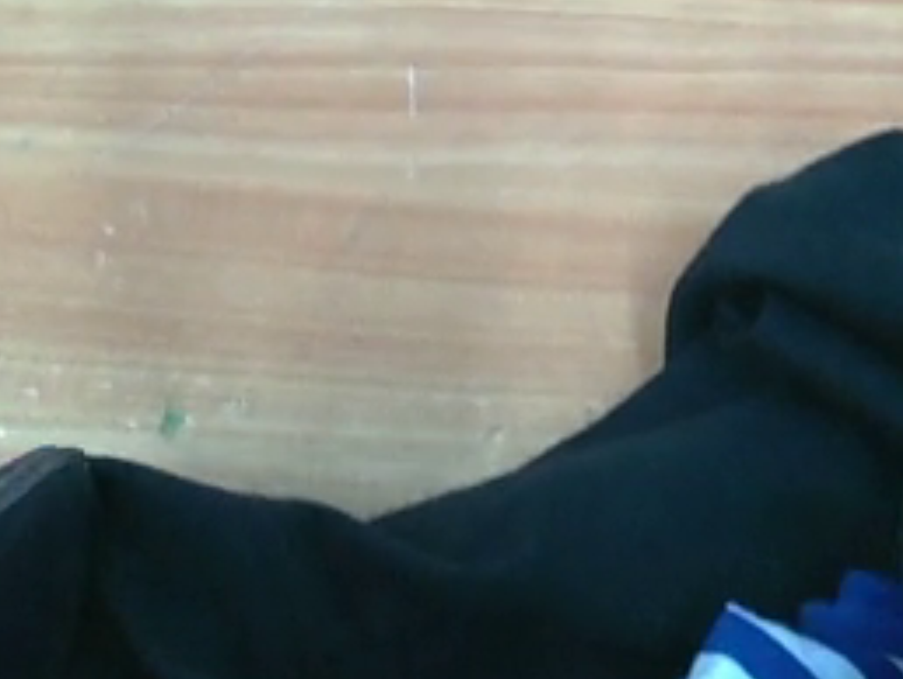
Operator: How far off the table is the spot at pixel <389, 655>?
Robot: About 0.9 inches
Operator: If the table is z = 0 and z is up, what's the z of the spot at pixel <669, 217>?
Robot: About 0.0 inches
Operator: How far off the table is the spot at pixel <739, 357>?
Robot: About 1.2 inches
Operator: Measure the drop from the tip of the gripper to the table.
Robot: About 1.4 inches
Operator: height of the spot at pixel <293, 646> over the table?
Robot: About 0.8 inches
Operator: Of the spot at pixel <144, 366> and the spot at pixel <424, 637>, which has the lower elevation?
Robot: The spot at pixel <144, 366>
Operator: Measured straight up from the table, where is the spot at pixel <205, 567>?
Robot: About 0.8 inches
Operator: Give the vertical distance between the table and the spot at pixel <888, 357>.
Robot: About 1.4 inches
